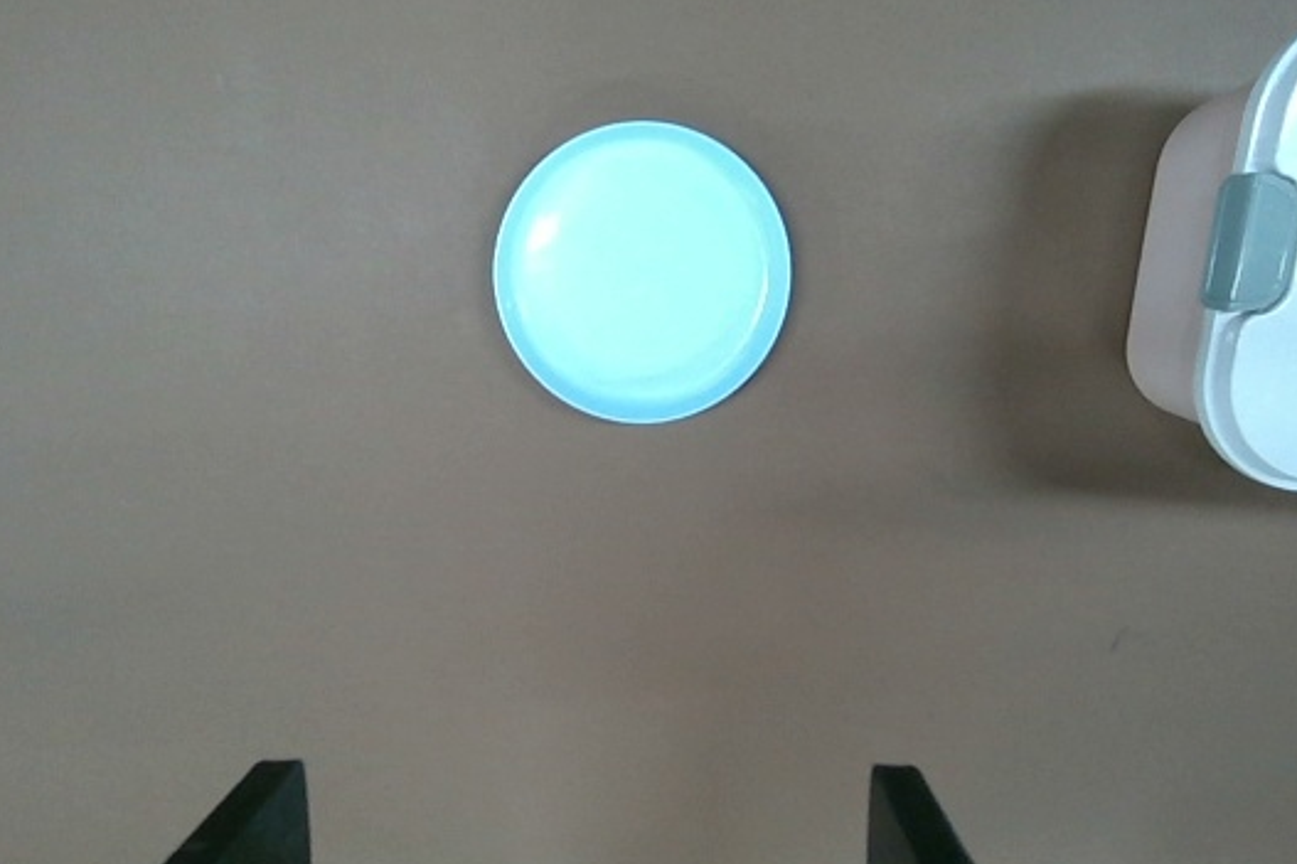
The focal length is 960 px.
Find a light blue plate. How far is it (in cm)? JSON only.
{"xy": [643, 269], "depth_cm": 61.0}
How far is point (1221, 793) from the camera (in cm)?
68.3
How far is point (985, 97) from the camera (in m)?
0.592
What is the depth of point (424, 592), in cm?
65.8
